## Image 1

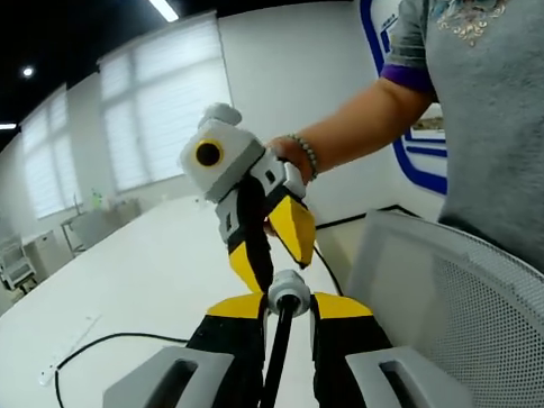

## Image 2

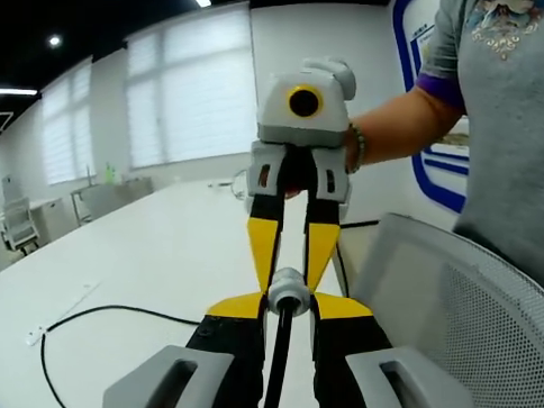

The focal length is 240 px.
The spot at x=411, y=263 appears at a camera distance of 0.3 m.
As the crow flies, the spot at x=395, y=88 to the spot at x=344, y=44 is 0.7 m.
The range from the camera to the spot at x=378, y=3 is 1.9 m.
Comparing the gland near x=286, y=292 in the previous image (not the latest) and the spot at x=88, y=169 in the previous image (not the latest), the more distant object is the spot at x=88, y=169 in the previous image (not the latest).
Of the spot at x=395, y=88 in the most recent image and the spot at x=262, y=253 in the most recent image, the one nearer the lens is the spot at x=262, y=253 in the most recent image.
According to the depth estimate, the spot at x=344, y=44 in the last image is 2.1 m from the camera.
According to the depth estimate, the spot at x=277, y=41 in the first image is 2.2 m from the camera.
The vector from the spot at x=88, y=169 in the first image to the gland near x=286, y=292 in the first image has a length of 3.6 m.
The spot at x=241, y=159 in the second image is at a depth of 2.5 m.
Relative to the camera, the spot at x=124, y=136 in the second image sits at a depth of 2.6 m.
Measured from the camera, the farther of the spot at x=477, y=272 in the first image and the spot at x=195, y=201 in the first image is the spot at x=195, y=201 in the first image.
